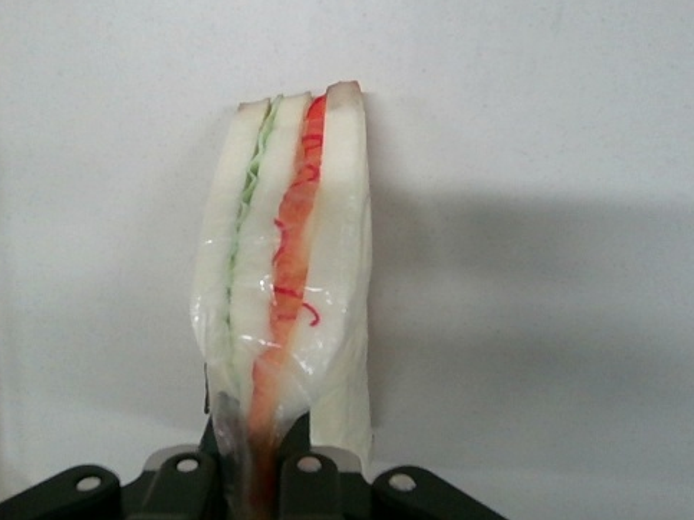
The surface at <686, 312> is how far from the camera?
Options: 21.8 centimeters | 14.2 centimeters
21.8 centimeters
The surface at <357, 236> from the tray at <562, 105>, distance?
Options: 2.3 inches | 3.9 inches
3.9 inches
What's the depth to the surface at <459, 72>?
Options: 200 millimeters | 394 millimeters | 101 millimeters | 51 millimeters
200 millimeters
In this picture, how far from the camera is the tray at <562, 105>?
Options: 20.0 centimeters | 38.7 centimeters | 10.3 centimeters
20.0 centimeters
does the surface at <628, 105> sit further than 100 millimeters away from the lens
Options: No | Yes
Yes
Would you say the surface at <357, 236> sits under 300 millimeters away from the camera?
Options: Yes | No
Yes
